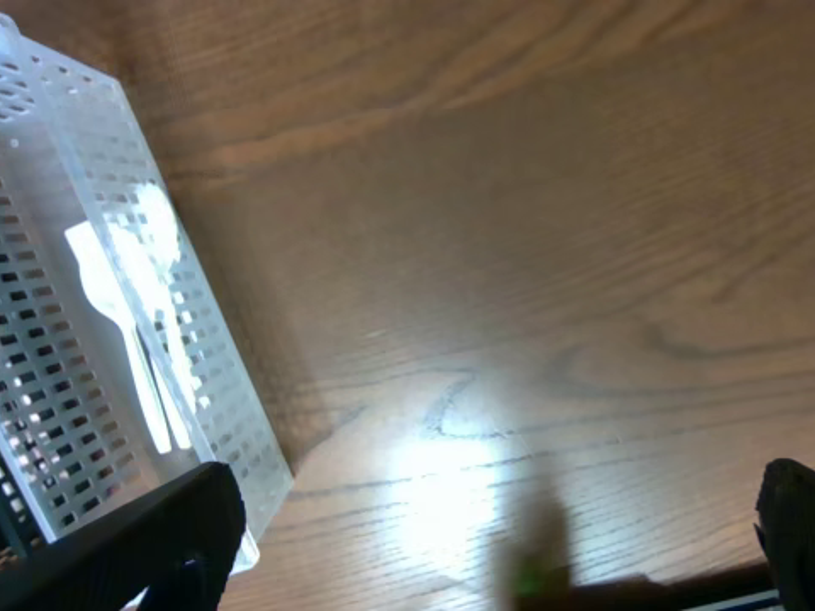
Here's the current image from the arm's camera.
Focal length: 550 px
the white basket at column 70, row 121 L/R of the gripper: Left.
gripper line to the white basket at column 70, row 121, vertical (wrist cam): 3.7 cm up.
the white basket at column 70, row 121 offset from the gripper tips along pointing direction: 25.1 cm.
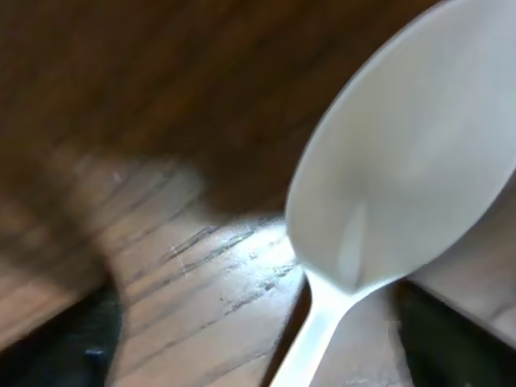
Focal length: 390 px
the white spoon at column 423, row 134 L/R of the gripper: Right.
gripper line to the white spoon at column 423, row 134, vertical (wrist cam): 4.8 cm up.
